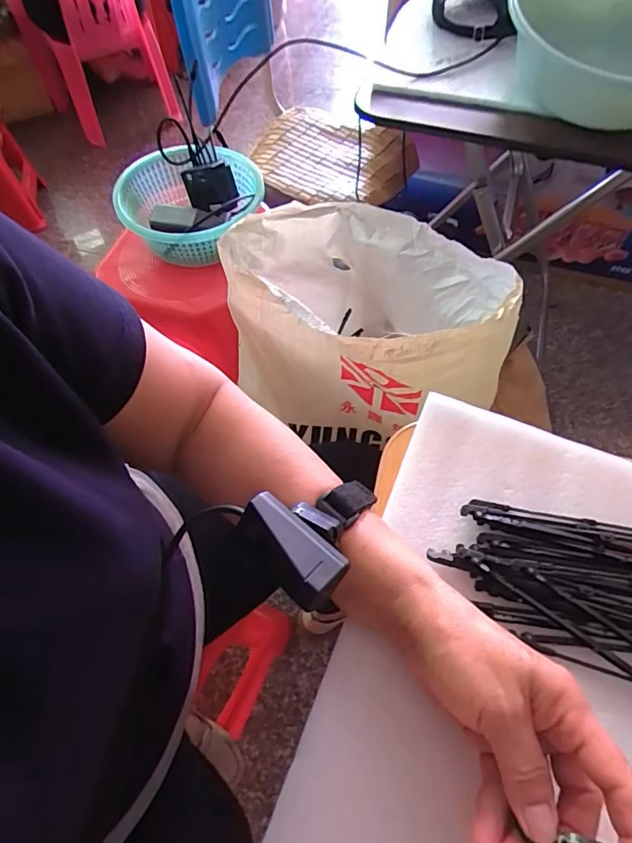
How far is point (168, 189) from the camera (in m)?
0.752
